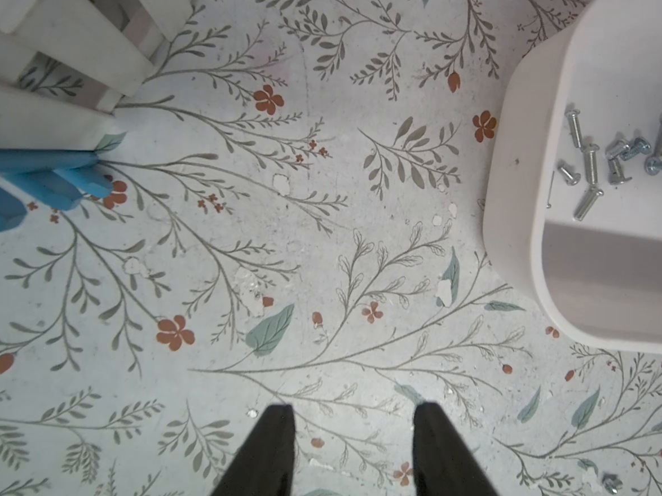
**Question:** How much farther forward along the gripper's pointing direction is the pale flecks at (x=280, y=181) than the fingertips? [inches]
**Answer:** 5.1 inches.

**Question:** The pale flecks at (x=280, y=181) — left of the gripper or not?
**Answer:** Yes.

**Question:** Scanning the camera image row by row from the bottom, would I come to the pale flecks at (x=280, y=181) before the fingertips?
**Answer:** No.

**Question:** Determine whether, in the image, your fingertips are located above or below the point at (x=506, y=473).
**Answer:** Above.

